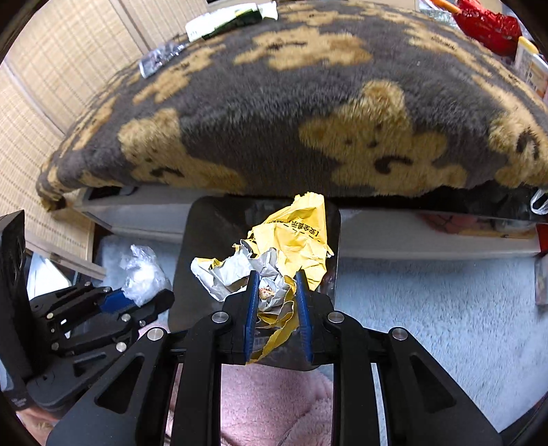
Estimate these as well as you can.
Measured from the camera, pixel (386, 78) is 9.2 centimeters away.
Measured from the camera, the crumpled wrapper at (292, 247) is 13.8 centimeters away.
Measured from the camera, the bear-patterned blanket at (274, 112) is 11.3 centimeters away.
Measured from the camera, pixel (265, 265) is 12.6 centimeters away.
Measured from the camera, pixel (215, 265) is 14.5 centimeters away.
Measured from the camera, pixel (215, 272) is 13.8 centimeters away.
